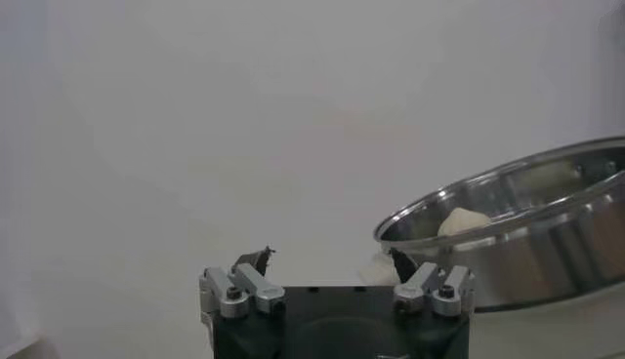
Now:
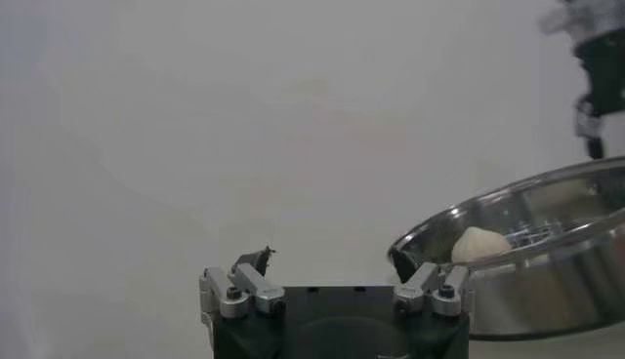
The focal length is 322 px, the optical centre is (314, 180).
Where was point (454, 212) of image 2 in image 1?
[442, 194]
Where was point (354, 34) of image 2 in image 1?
[349, 17]
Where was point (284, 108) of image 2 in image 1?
[276, 90]
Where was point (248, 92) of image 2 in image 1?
[240, 73]
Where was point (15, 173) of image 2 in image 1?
[0, 149]
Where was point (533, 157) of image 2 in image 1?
[523, 145]
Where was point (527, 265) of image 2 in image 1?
[507, 239]
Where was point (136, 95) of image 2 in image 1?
[125, 73]
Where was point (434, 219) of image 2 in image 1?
[421, 202]
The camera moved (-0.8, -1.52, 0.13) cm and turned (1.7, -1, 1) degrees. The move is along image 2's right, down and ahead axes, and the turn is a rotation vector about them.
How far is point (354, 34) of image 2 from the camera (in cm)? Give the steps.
Same point in image 1: (349, 17)
Lens distortion: small
With the camera's turn undone = (349, 17) rotated by (-1.7, 1, -1) degrees = (351, 28)
Disparity in y = 28 - 34 = -6 px, too small to triangulate
Estimated depth ~ 72.9 cm
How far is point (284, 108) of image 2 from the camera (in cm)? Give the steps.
Same point in image 1: (276, 90)
Lens distortion: small
With the camera's turn undone = (276, 90) rotated by (-1.7, 1, -1) degrees = (280, 101)
Disparity in y = 101 - 108 = -7 px, too small to triangulate
Estimated depth ~ 69.5 cm
